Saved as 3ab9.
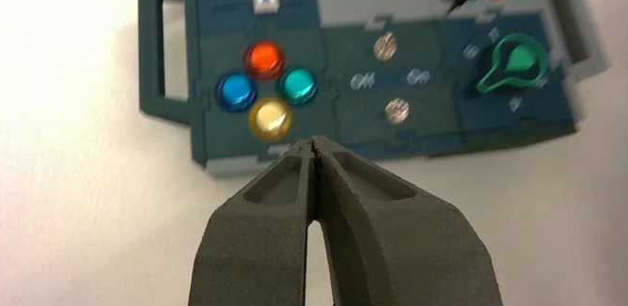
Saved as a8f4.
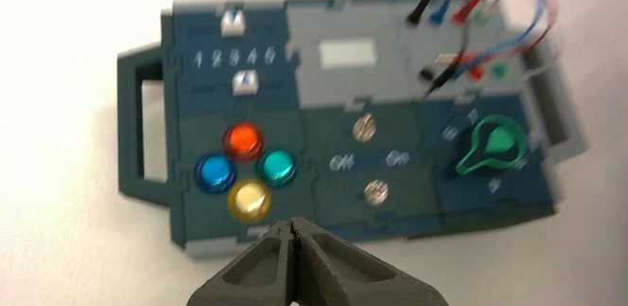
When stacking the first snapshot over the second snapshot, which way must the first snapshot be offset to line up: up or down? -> down
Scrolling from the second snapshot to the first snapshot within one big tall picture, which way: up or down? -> down
